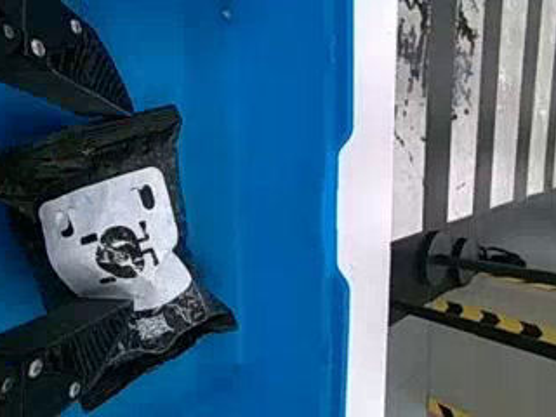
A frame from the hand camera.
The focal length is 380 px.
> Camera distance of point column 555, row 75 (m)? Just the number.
3.71
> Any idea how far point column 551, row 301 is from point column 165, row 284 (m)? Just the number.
2.72
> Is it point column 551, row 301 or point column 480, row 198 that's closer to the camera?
point column 551, row 301
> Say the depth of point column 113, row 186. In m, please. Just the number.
0.17
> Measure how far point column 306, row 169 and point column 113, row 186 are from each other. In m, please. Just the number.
0.11
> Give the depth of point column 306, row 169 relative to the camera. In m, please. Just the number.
0.22
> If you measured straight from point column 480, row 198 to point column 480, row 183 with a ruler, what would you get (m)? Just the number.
0.11
